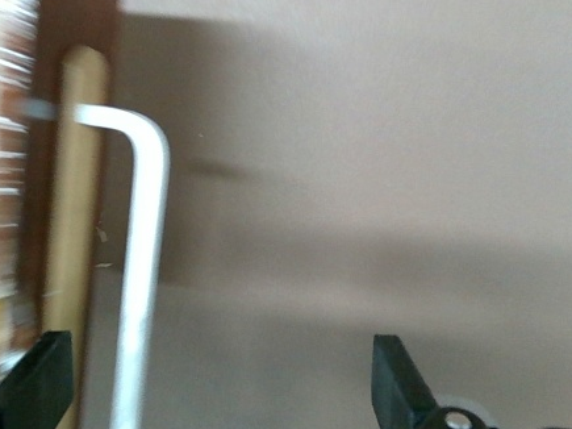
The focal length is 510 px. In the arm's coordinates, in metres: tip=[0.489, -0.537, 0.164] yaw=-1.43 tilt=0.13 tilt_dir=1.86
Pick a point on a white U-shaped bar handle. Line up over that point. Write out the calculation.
White U-shaped bar handle: at (151, 154)
Going straight down, the gripper lands at: (273, 221)
Error right in the image ≈ -0.030 m
Error up in the image ≈ 0.060 m
Image right, in the arm's axes = (cos(yaw), sin(yaw)) = (cos(-1.43), sin(-1.43)) = (0.140, -0.990)
Image up, in the arm's axes = (-sin(yaw), cos(yaw)) = (0.990, 0.140)
Move = error right × image right + error up × image up = -0.030 × (0.140, -0.990) + 0.060 × (0.990, 0.140) = (0.055, 0.038) m
Goal = tip + move = (0.489, -0.537) + (0.055, 0.038) = (0.544, -0.499) m
Length of the move = √(0.055² + 0.038²) = 0.067 m
Lined up before moving (within 0.02 m)? 0.067 ≥ 0.02, so no
